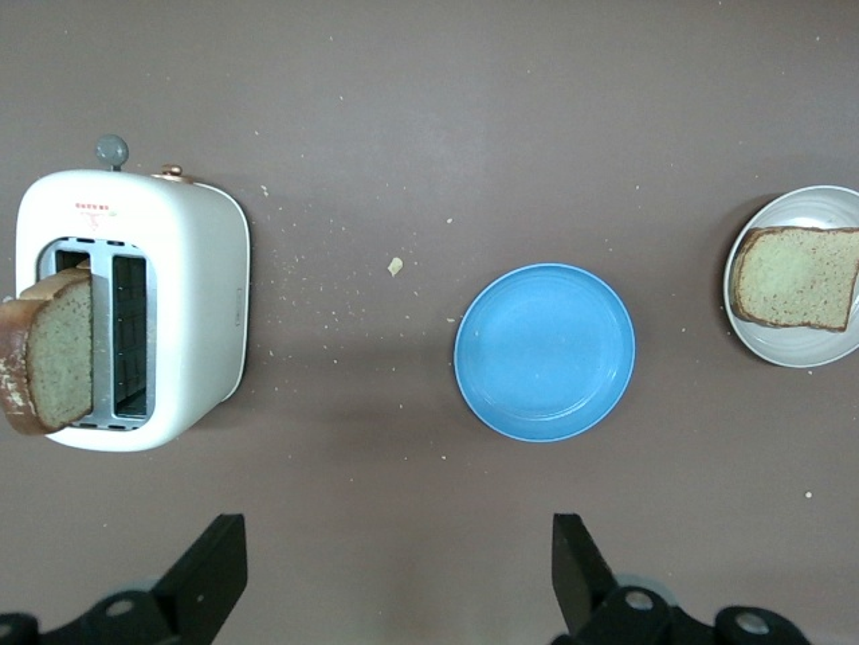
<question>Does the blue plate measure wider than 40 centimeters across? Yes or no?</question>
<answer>No.</answer>
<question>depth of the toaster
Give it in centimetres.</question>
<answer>39.0 centimeters.</answer>
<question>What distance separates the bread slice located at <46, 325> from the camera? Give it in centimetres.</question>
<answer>34.4 centimeters.</answer>
